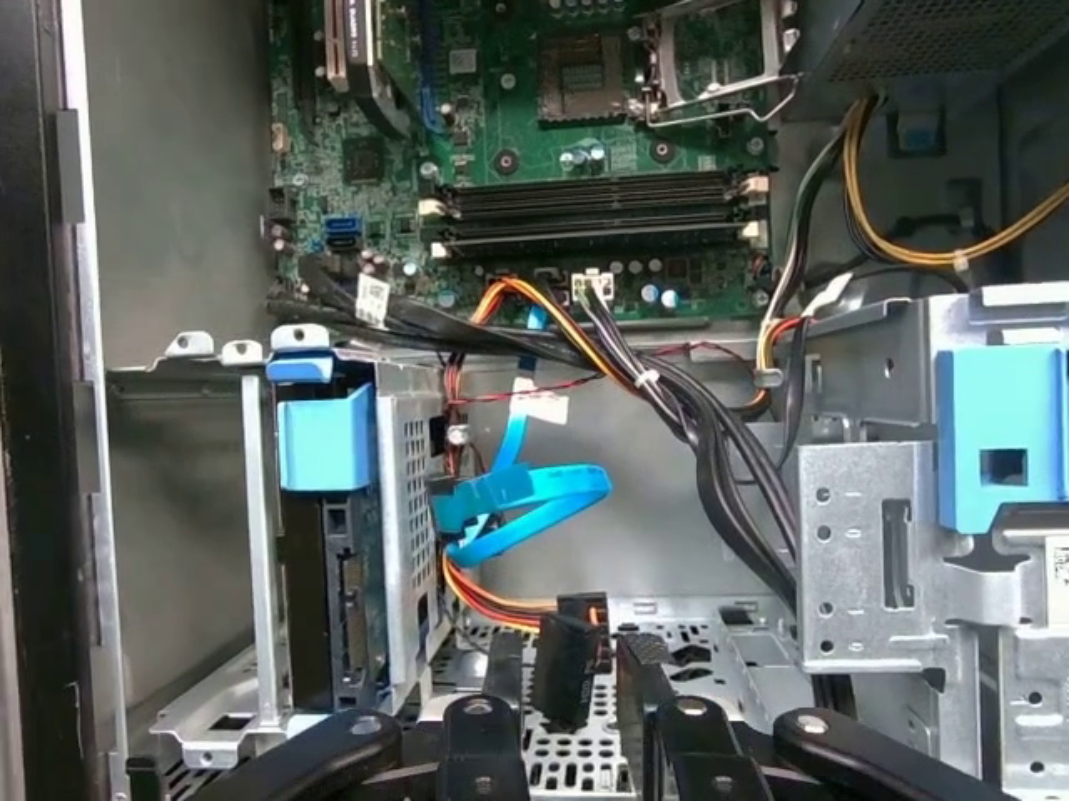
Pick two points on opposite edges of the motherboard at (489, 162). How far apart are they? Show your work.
Real size ≈ 24.3 cm
Edges: (276, 162), (772, 162)
Apparent size = 772 - 276 = 496 px
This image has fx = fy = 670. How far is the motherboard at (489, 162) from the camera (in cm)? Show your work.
Distance = focal length · real size / apparent size = 670 · 24.3 / 496 = 32.8 cm
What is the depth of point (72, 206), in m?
0.184
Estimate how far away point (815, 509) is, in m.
0.172
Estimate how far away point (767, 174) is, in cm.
30.0
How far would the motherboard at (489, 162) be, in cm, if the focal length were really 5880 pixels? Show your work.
Distance = focal length · real size / apparent size = 5880 · 24.3 / 496 = 288.1 cm
